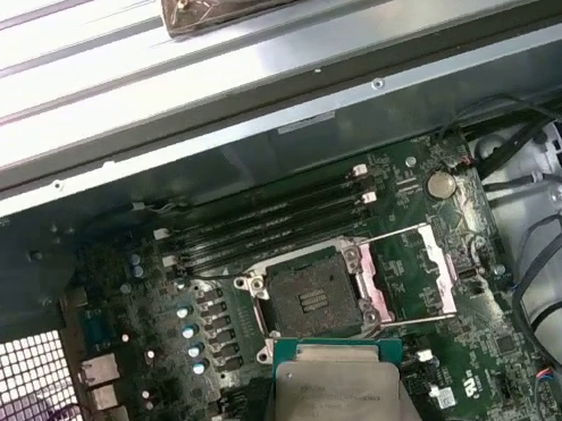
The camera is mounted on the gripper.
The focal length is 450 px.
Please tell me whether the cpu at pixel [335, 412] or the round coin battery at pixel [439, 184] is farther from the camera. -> the round coin battery
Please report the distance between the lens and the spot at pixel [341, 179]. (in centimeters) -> 32.7 cm
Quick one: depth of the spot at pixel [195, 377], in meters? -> 0.324 m
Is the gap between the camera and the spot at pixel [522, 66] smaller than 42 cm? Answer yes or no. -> yes
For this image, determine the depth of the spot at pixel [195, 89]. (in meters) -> 0.374 m
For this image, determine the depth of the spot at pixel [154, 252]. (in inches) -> 13.3 in
